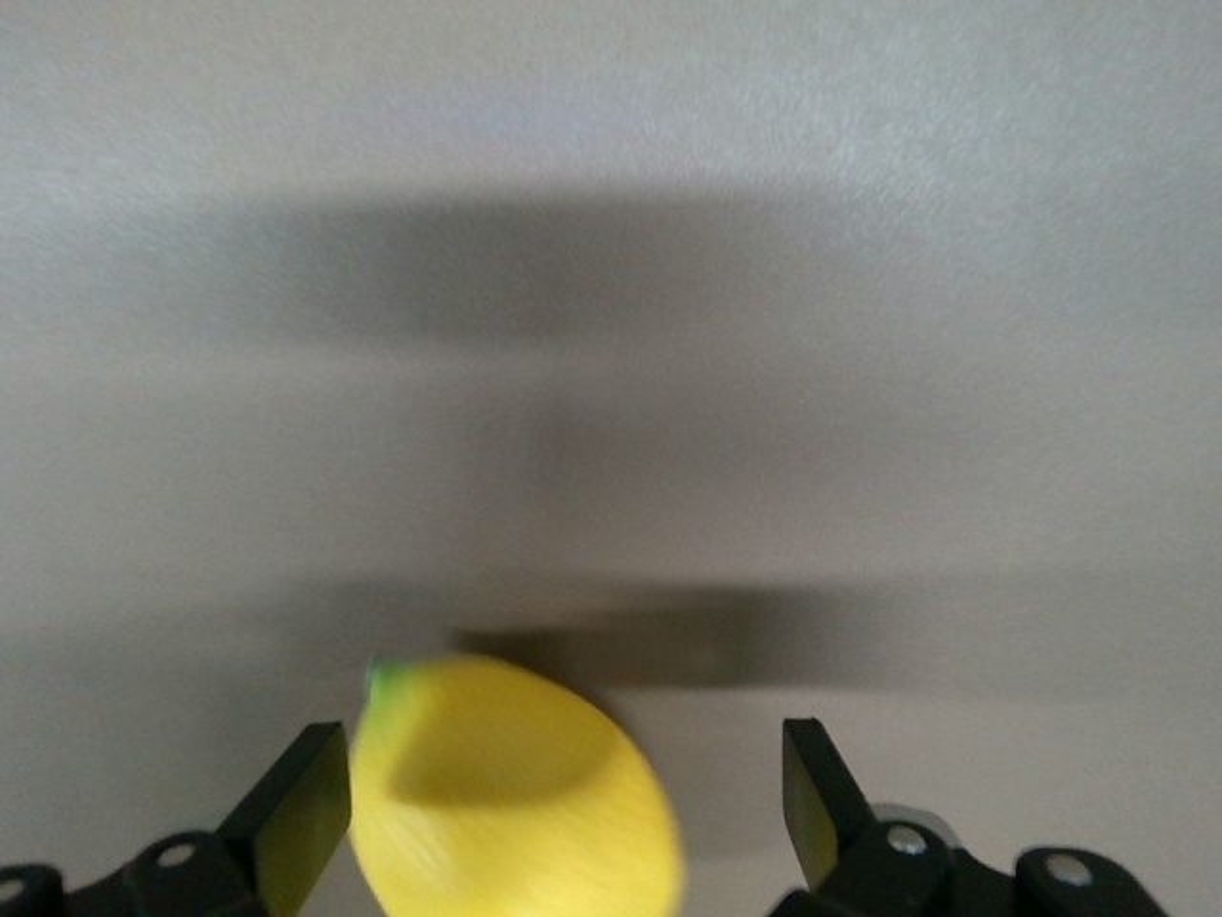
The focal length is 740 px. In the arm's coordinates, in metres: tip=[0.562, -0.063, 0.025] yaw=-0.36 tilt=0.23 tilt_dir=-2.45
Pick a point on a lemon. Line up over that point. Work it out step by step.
Lemon: pixel (506, 803)
Spot straight below the gripper: (567, 730)
Error right in the picture ≈ -0.008 m
Error up in the picture ≈ 0.004 m
Picture right, in the arm's axes = (cos(yaw), sin(yaw)) = (cos(-0.36), sin(-0.36)) = (0.936, -0.352)
Picture up, in the arm's axes = (-sin(yaw), cos(yaw)) = (0.352, 0.936)
Move = error right × picture right + error up × picture up = -0.008 × (0.936, -0.352) + 0.004 × (0.352, 0.936) = (-0.006, 0.007) m
Goal = tip + move = (0.562, -0.063) + (-0.006, 0.007) = (0.556, -0.056) m
Length of the move = √((-0.006)² + 0.007²) = 0.009 m
Already lined up (within 0.02 m)? 0.009 < 0.02, so yes
